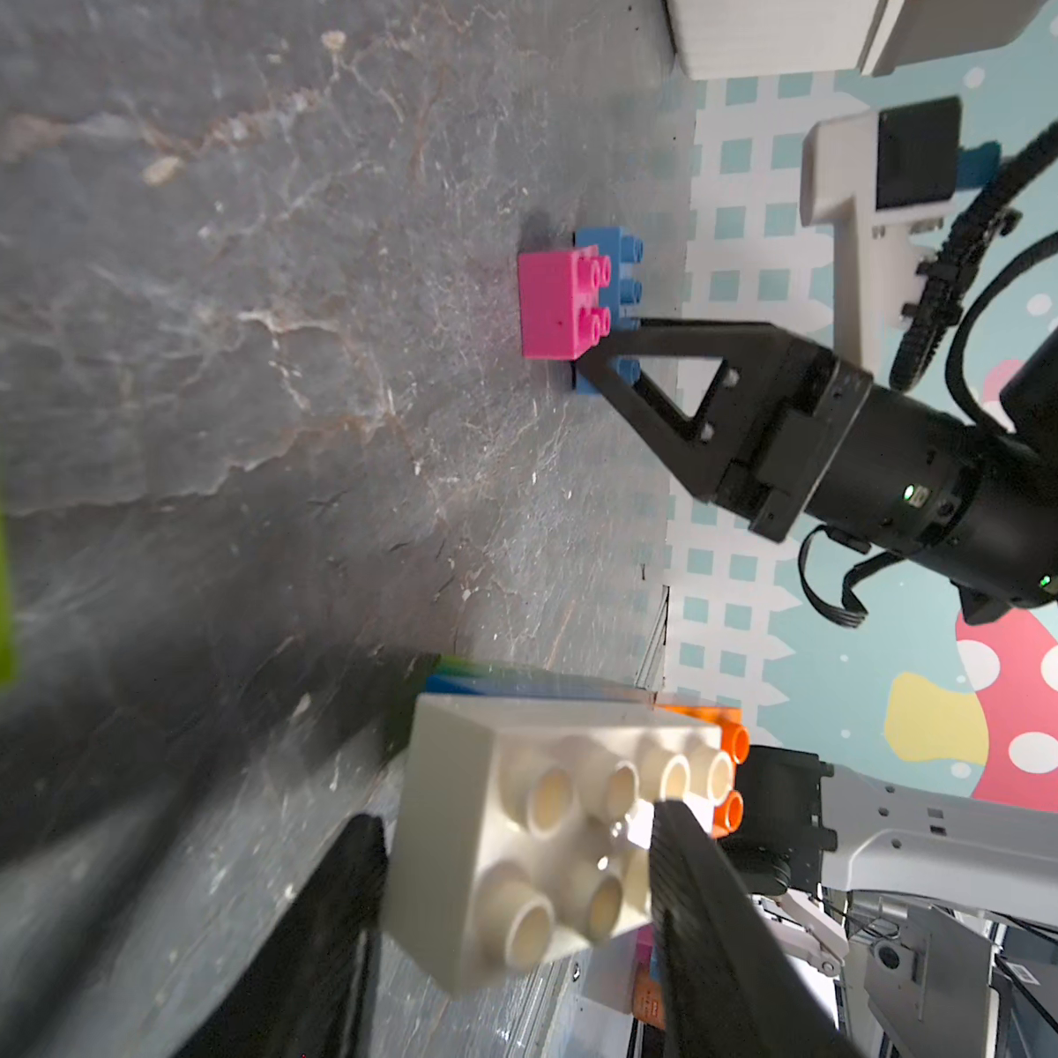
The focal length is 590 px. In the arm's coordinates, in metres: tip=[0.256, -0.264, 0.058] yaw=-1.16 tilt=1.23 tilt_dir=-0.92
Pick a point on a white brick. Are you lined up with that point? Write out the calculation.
White brick: at (527, 823)
Where the gripper would land if lowered straight down: (512, 848)
Error right in the image: about -0.005 m (as if seen from straight overhead; perspective puts the point's pixel right of the landing spot)
Error up in the image: about 0.010 m
Image right, in the arm's axes = (cos(yaw), sin(yaw)) = (cos(-1.16), sin(-1.16)) = (0.399, -0.917)
Image up, in the arm's axes = (-sin(yaw), cos(yaw)) = (0.917, 0.399)
Move = error right * image right + error up * image up = -0.005 * (0.399, -0.917) + 0.010 * (0.917, 0.399) = (0.007, 0.009) m
Goal = tip + move = (0.256, -0.264) + (0.007, 0.009) = (0.263, -0.255) m
Distance to move = sqrt(0.007^2 + 0.009^2) = 0.011 m
Lined up (within 0.02 m)? 0.011 < 0.02, so yes
